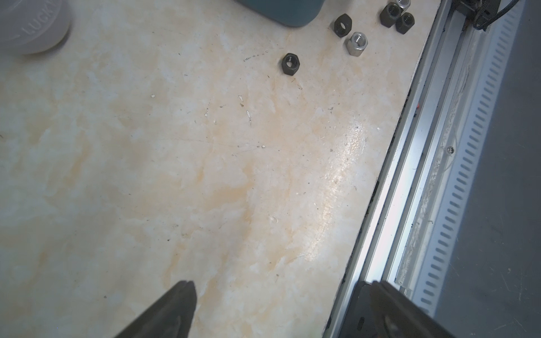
Camera frame vertical offset sign from the gripper axis for the silver nut seen at (357, 44)	up
the dark grey nut seen at (406, 20) lateral side relative to the gripper	right
left or right from the jaws to the silver nut seen at (357, 44)	right
left/right shift for the black nut seen at (290, 68)	right: 1.7 centimeters
the silver nut seen at (357, 44) offset from fingertips along pointing direction	25.4 centimeters
